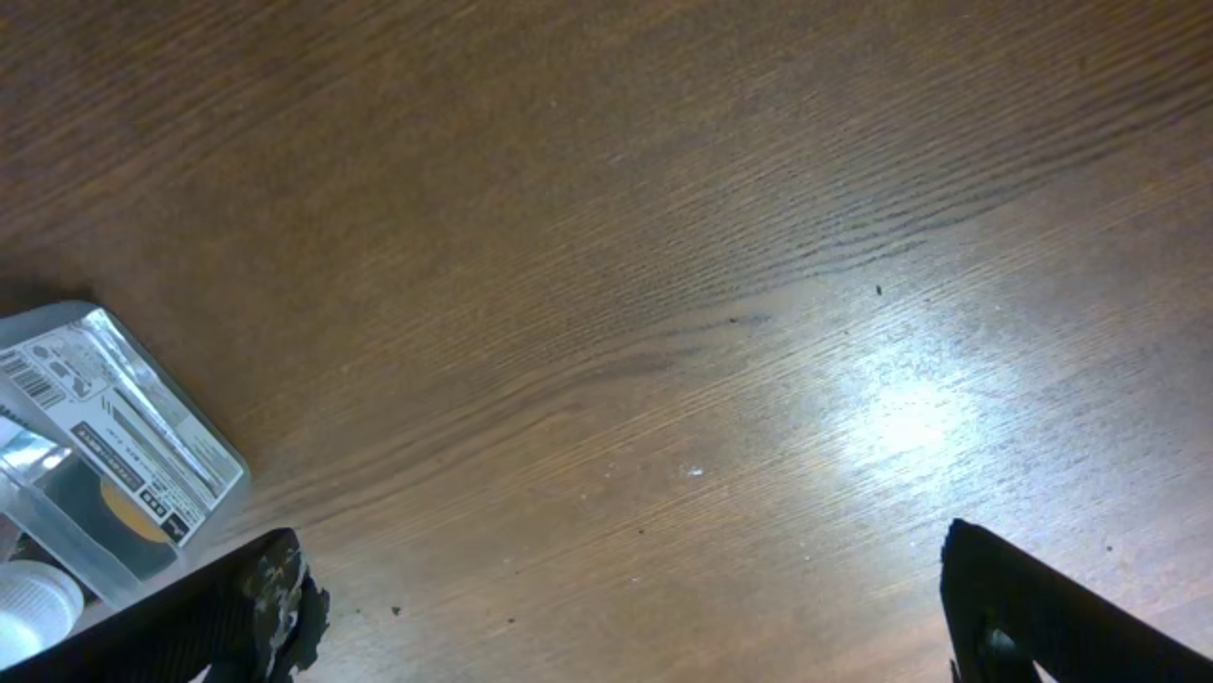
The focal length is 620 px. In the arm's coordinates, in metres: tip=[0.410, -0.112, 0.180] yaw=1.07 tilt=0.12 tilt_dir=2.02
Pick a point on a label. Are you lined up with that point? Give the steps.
Label: at (72, 369)
Where the gripper would land: (574, 279)
Offset right in the picture ≈ -0.189 m
Offset up in the picture ≈ -0.020 m
Picture right, in the arm's axes = (cos(yaw), sin(yaw)) = (cos(1.07), sin(1.07)) = (0.480, 0.877)
Picture up, in the arm's axes = (-sin(yaw), cos(yaw)) = (-0.877, 0.480)
Move = offset right × picture right + offset up × picture up = -0.189 × (0.480, 0.877) + (-0.020) × (-0.877, 0.480) = (-0.073, -0.175) m
Target = tip + move = (0.410, -0.112) + (-0.073, -0.175) = (0.337, -0.287) m
Length of the move = √((-0.073)² + (-0.175)²) = 0.190 m
Lined up (within 0.02 m)? 0.190 ≥ 0.02, so no
